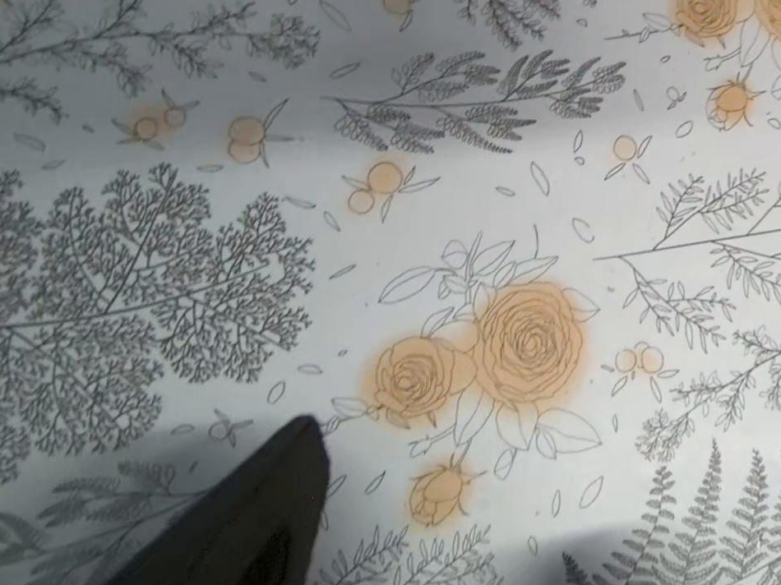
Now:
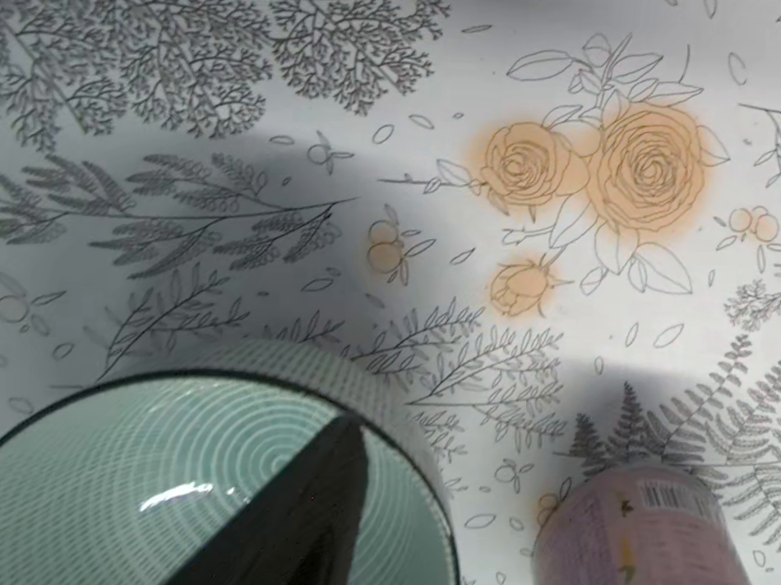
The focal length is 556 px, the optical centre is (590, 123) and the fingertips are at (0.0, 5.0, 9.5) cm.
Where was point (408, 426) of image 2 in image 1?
out of view
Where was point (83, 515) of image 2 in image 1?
out of view
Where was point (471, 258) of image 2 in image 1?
[384, 481]
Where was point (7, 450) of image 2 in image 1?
out of view
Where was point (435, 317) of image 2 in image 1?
[362, 551]
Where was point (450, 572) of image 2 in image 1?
out of view
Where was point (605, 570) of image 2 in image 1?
out of view
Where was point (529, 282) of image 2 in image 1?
[445, 485]
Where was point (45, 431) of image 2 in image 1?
out of view
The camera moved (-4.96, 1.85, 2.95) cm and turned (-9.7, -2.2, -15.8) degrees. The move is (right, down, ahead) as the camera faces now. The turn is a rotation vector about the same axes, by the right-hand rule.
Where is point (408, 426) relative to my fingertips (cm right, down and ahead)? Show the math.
Same point in image 1: out of view, so can't triangulate
Estimated depth ≈ 15.0 cm
Right of the camera ≈ -4.9 cm
Down from the camera ≈ 7.7 cm
From the fingertips = (right, down, depth) - fingertips = (-4.9, 7.7, 15.0) - (0.0, 5.0, 9.5) = (-4.9, 2.7, 5.5) cm
Between the fingers? no
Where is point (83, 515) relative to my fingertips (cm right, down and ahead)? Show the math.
Same point in image 1: out of view, so can't triangulate
Estimated depth ≈ 14.9 cm
Right of the camera ≈ -13.7 cm
Down from the camera ≈ 9.9 cm
From the fingertips = (right, down, depth) - fingertips = (-13.7, 9.9, 14.9) - (0.0, 5.0, 9.5) = (-13.7, 4.9, 5.4) cm
Between the fingers? no
